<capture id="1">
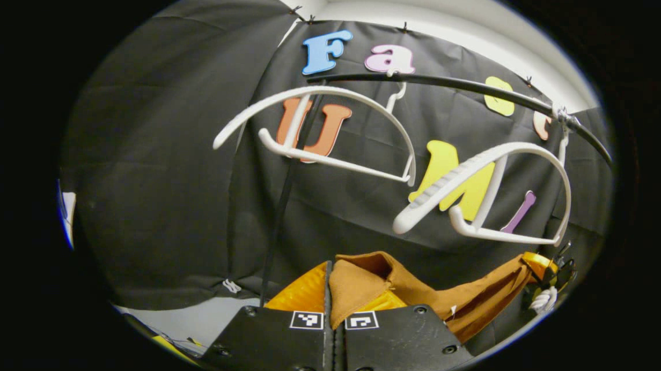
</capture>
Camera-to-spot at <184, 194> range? It's about 571mm away.
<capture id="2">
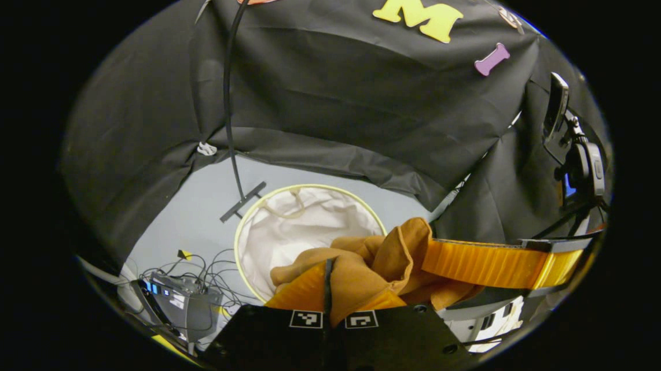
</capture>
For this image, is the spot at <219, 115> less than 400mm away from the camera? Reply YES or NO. NO
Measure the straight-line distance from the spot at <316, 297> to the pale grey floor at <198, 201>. About 1147mm apart.
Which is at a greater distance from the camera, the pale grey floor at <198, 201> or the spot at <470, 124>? The pale grey floor at <198, 201> is further away.
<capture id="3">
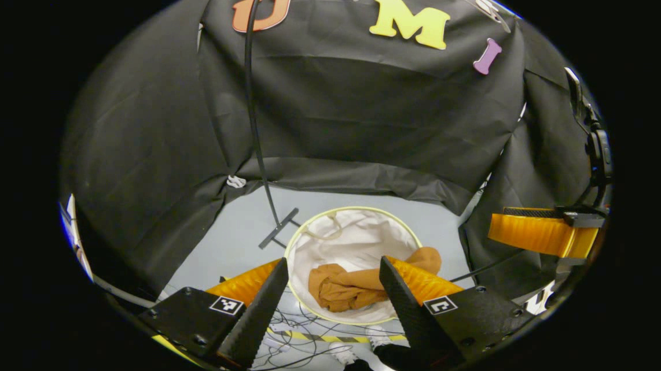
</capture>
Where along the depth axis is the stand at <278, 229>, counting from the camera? The camera is 1065mm from the stand at <278, 229>.
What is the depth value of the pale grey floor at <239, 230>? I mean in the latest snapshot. Depth: 1038mm.
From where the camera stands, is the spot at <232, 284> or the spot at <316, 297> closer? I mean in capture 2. The spot at <316, 297> is nearer the lens.
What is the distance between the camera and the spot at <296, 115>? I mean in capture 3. I'd say 779mm.
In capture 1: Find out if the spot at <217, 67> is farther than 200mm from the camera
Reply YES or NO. YES
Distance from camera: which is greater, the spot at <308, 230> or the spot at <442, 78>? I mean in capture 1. The spot at <308, 230>, it's more distant.
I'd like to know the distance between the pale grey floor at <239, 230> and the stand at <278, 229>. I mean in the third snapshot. My estimate is 262mm.
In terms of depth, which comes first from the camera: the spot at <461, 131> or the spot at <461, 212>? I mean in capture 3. The spot at <461, 131> is closest.
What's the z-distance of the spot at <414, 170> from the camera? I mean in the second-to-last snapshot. 1060mm from the camera.
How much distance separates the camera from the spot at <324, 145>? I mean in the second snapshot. The depth is 1005mm.
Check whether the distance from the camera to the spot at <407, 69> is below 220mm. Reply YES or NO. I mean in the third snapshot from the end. NO
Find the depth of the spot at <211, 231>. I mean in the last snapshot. I'd say 1015mm.
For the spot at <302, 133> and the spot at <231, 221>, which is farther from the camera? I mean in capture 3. Probably the spot at <231, 221>.
